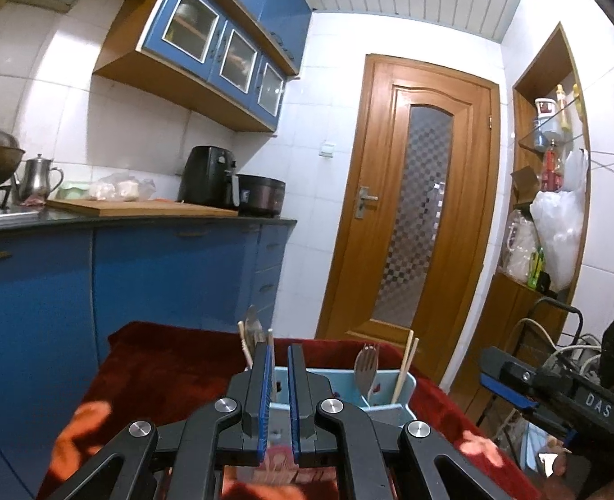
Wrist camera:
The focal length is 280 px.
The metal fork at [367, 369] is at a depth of 26.6cm.
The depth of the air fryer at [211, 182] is 115.1cm.
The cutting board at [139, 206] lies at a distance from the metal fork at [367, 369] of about 62.4cm.
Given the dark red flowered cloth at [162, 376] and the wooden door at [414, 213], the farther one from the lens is the wooden door.
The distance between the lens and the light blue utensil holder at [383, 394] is 29.1cm.
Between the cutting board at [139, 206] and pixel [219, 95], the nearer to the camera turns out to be the cutting board at [139, 206].
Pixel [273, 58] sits 132.3cm from the camera.
